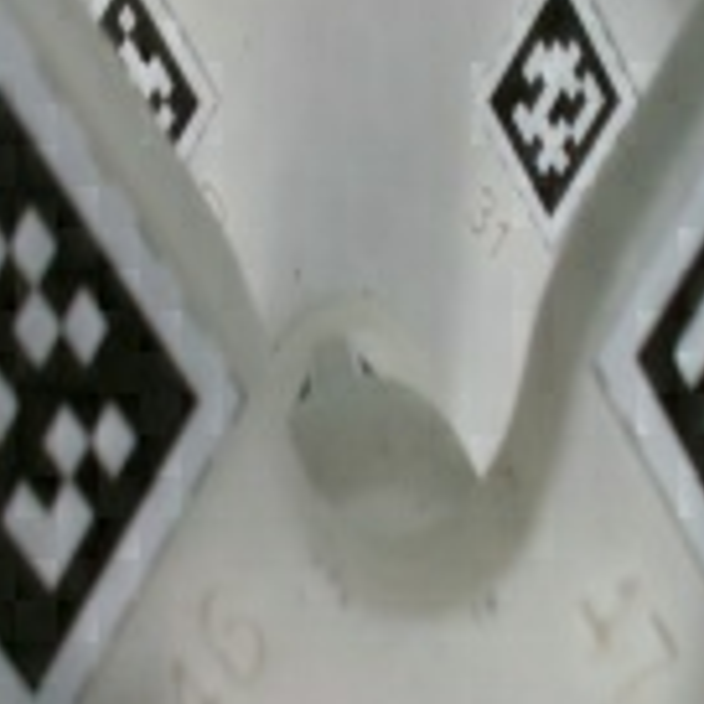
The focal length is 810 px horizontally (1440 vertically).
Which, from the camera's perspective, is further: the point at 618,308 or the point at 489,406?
the point at 489,406

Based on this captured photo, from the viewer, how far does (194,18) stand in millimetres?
140

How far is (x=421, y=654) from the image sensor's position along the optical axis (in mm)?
58

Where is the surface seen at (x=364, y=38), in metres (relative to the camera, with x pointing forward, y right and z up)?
(0.141, 0.002, 0.030)

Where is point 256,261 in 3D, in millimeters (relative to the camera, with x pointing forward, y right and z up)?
(143, -17, 9)

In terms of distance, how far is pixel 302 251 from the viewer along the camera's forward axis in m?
0.143

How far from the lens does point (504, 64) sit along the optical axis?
14.3 cm

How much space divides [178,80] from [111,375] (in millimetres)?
93

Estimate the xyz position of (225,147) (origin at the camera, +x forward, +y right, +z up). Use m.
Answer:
(0.141, -0.022, 0.020)

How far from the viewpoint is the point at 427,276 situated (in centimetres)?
14.5

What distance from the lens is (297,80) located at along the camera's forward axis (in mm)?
141

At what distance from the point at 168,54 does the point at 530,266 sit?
66mm

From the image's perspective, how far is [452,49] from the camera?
0.142 metres

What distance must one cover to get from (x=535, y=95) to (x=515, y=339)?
2.4 centimetres

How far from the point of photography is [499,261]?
0.145 m

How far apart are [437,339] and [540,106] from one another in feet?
0.095

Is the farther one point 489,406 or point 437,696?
point 489,406

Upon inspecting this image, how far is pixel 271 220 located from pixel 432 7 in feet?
0.112

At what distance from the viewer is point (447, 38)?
0.465 feet

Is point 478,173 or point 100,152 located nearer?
point 100,152

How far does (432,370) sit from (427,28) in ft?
0.109
